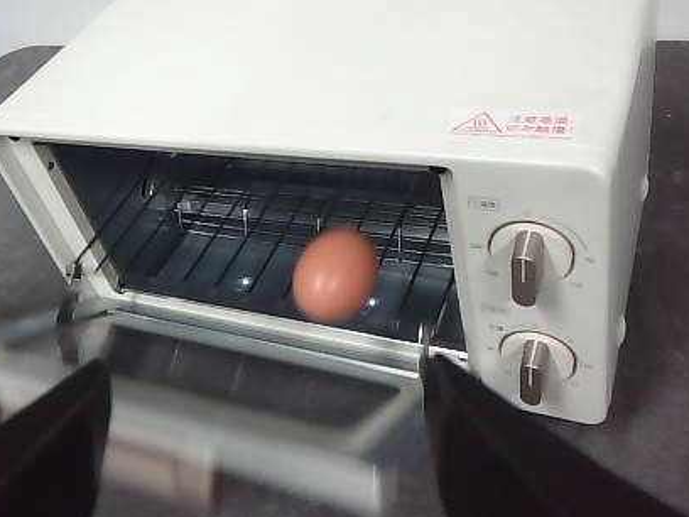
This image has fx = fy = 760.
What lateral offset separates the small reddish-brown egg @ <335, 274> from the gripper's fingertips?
0.04 m right
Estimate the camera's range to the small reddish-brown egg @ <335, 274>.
0.44 m
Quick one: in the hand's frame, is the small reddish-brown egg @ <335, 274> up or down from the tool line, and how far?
0.13 m down
